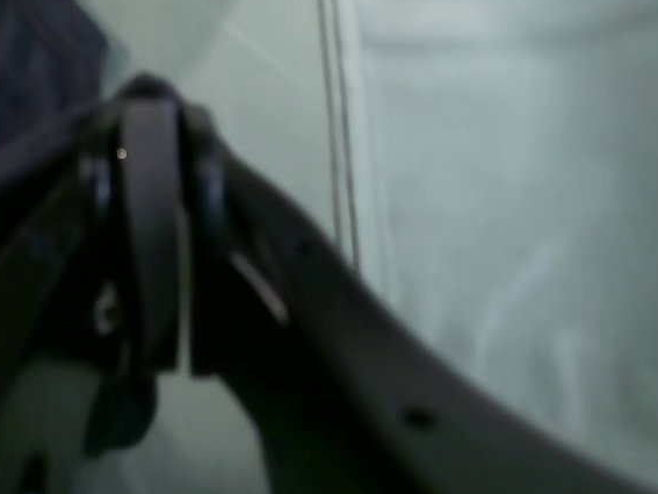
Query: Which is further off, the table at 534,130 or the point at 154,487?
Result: The table at 534,130.
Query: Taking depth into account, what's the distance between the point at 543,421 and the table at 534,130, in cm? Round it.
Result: Roughly 12 cm.
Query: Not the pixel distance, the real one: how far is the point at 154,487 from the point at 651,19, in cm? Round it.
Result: Roughly 29 cm.
